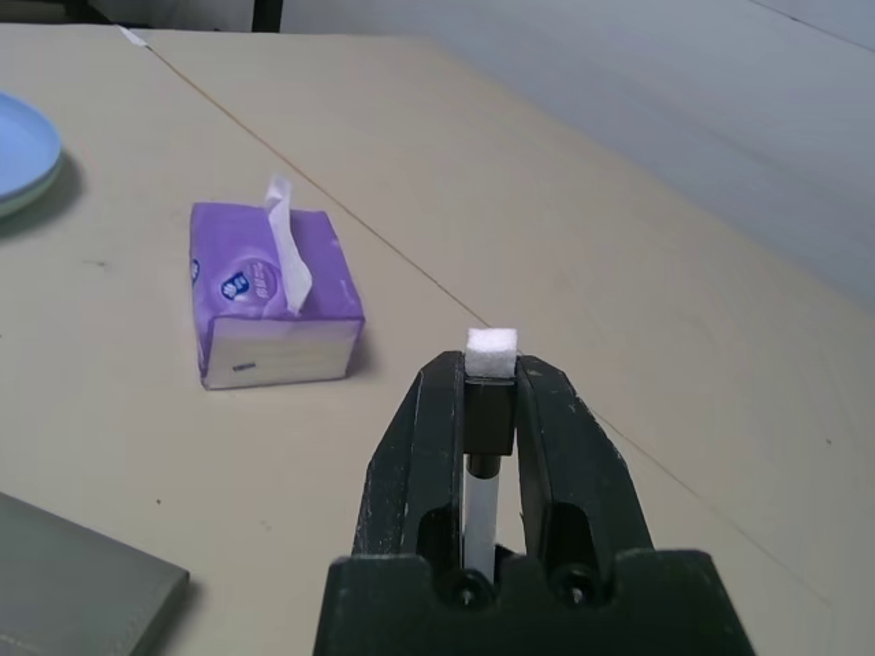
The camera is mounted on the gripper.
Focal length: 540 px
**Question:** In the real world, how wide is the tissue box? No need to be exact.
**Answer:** ~4 in

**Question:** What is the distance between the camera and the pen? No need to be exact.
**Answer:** ~5 in

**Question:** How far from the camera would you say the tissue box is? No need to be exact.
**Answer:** ~13 in

